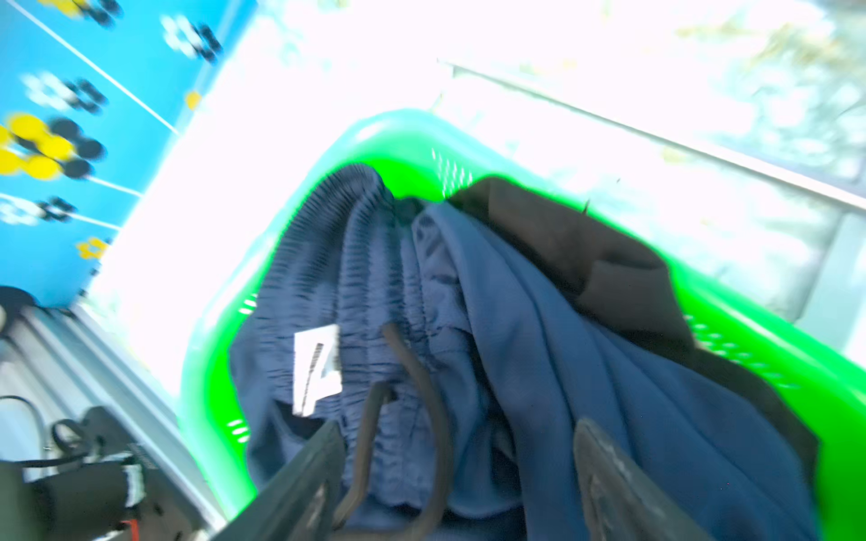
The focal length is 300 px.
> Is the navy shorts at (585,351) further left than the gripper is? Format: JSON
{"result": false}
> Is the black shorts at (585,253) further left than the gripper is? Format: JSON
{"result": false}
> Is the white label further left than the gripper is? Format: JSON
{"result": true}
> As the gripper's camera sees it, which way, up or down, to aim at the black shorts at (585,253)? Format: JSON
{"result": "up"}
> What is the current distance between the fingertips and the dark drawstring (meters)? Format: JSON
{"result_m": 0.02}
> What distance along the pointing axis separates the jaws from the black shorts at (585,253) (meters)? Format: JSON
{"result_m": 0.08}
